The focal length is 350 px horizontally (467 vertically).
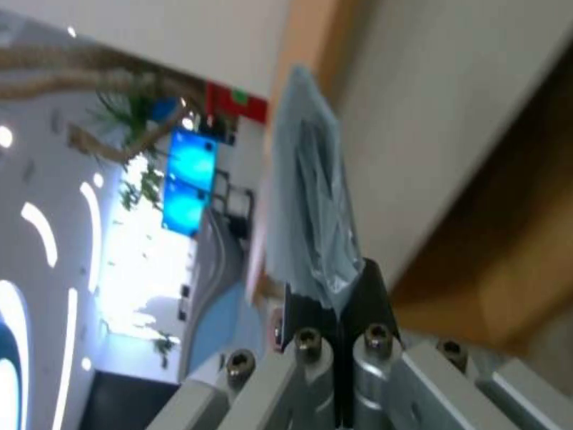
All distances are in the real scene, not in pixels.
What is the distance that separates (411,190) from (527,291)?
0.27 metres

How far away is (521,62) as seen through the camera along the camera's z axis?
10.11 inches

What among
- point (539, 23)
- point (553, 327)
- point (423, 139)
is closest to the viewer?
point (539, 23)

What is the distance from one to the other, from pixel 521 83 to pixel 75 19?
68.3cm

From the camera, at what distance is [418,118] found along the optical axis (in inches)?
11.40

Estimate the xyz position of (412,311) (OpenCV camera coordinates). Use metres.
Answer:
(0.183, 0.105, 0.493)

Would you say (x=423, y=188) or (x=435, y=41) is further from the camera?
(x=423, y=188)

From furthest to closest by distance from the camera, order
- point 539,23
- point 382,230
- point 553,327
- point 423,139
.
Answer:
1. point 553,327
2. point 382,230
3. point 423,139
4. point 539,23

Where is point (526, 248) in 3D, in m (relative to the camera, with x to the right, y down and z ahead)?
(0.347, 0.036, 0.481)

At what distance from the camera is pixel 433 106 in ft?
0.92

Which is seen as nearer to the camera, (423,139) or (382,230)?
(423,139)

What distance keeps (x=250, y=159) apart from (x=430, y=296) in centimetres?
68.9

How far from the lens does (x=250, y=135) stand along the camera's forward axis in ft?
3.42

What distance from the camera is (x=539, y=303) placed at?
45.4 centimetres

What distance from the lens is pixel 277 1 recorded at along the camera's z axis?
0.58 metres

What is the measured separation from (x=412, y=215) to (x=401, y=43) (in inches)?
6.37

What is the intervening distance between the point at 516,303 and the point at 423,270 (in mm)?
132

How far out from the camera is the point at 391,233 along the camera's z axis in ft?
1.27

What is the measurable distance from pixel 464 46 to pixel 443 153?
8.3 cm

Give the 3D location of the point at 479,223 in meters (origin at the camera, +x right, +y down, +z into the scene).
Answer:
(0.331, 0.010, 0.576)

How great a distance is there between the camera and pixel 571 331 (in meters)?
0.46

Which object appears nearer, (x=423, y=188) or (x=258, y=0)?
(x=423, y=188)

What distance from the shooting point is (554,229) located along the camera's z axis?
44.4 cm
